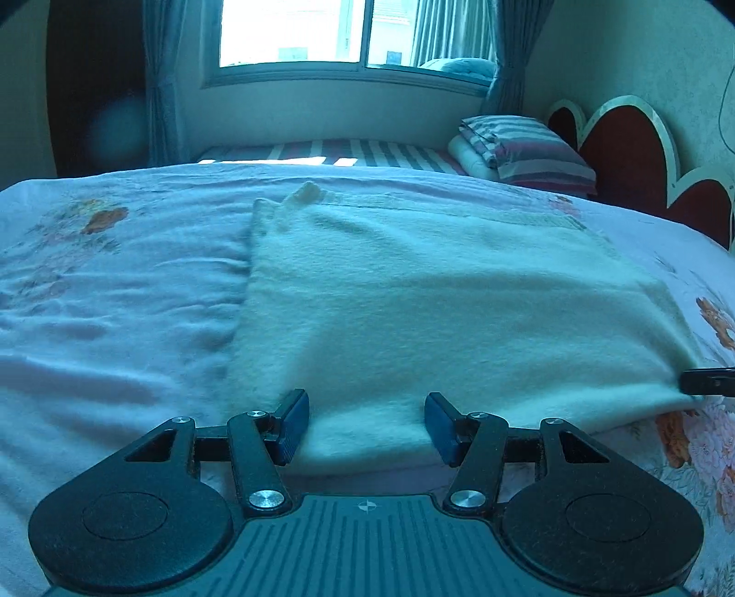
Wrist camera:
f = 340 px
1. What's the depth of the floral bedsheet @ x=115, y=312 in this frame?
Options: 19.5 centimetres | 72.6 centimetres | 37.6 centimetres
19.5 centimetres
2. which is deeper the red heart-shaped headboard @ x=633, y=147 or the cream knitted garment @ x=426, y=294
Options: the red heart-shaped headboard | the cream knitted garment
the red heart-shaped headboard
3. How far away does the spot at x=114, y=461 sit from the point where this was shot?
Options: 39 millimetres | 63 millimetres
63 millimetres
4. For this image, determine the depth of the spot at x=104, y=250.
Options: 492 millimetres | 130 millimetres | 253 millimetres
253 millimetres
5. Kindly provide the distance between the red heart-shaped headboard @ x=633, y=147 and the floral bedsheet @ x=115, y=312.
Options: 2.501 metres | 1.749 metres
1.749 metres
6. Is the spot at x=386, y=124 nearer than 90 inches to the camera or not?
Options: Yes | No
Yes
